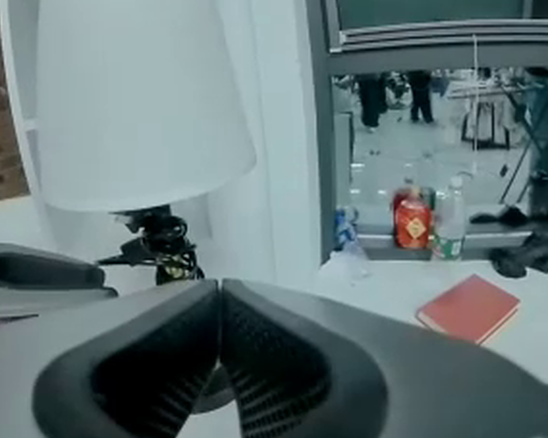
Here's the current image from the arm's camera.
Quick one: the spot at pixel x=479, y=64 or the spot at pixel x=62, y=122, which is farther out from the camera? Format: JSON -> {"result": "spot at pixel x=479, y=64"}
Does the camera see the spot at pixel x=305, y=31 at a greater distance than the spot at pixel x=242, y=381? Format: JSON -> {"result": true}
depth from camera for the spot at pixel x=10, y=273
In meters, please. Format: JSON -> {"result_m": 0.172}
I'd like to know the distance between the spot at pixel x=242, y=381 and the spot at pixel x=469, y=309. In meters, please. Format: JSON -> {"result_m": 0.853}
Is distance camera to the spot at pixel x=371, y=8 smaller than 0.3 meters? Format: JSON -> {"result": false}
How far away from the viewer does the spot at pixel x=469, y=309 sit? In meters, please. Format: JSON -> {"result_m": 0.744}
